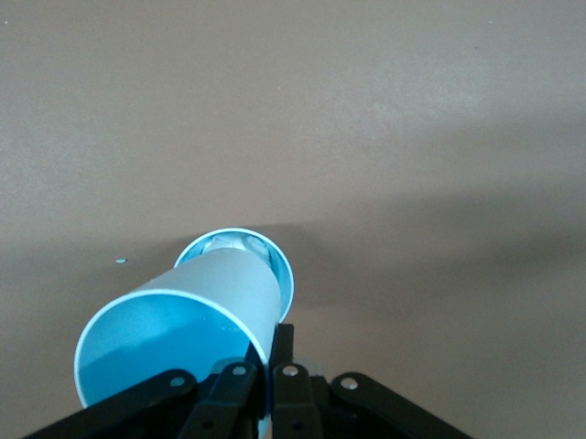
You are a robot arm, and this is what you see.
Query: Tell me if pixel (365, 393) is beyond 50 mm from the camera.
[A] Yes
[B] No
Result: A
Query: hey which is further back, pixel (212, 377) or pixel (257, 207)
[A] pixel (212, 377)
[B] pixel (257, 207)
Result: B
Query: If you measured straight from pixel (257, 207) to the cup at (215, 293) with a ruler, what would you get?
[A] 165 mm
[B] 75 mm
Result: A
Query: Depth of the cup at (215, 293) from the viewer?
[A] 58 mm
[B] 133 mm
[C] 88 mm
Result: B
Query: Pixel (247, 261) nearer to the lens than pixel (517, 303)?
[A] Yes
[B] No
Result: A
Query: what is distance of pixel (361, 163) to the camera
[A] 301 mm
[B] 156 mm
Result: A
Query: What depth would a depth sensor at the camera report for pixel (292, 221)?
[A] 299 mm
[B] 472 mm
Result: A
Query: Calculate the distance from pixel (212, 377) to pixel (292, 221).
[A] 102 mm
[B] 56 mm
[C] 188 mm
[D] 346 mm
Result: C
